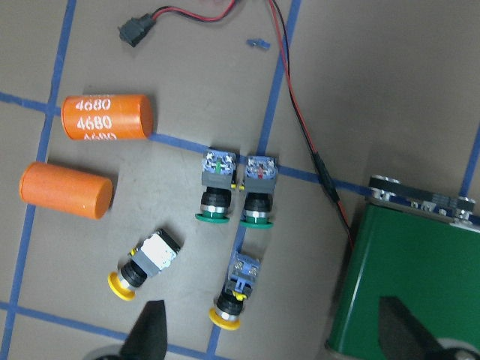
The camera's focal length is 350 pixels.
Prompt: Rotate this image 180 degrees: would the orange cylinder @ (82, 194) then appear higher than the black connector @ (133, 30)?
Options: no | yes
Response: yes

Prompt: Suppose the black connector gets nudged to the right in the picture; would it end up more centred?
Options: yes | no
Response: yes

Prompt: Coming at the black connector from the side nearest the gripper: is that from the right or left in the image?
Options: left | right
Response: right

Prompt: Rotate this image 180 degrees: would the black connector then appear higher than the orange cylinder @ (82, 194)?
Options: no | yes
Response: no

